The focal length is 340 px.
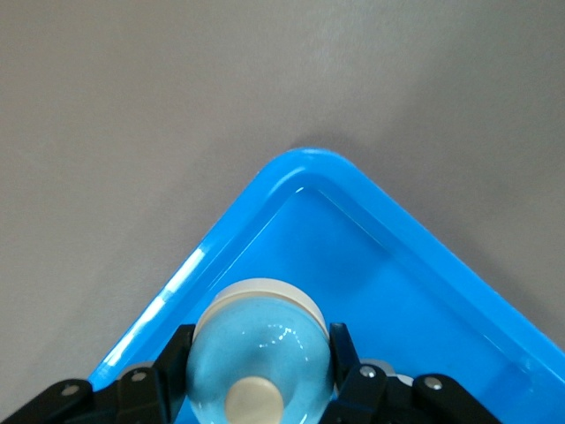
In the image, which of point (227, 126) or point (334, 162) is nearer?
point (334, 162)

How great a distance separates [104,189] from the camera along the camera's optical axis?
0.773 feet

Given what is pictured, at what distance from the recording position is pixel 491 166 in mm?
219

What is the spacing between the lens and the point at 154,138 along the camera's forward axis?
0.749ft

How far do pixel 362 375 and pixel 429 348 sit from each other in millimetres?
153

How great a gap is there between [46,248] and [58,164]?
0.06m

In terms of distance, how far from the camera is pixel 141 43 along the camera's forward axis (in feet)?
0.72

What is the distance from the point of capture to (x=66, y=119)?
0.23m

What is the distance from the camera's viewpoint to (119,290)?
0.805ft

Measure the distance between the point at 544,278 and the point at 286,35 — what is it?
0.769 ft

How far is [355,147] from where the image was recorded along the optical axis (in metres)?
0.22

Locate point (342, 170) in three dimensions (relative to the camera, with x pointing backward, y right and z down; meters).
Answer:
(-0.195, 0.033, -0.024)

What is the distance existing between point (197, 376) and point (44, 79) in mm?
223

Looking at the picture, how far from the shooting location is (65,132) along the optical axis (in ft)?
0.76

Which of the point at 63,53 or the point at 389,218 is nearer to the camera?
the point at 389,218

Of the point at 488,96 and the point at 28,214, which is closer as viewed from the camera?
the point at 488,96

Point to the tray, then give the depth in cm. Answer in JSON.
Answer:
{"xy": [397, 283], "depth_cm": 23.1}

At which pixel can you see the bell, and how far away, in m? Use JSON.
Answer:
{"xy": [261, 345], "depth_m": 0.121}

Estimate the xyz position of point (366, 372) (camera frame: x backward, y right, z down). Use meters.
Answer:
(-0.111, 0.027, 0.052)
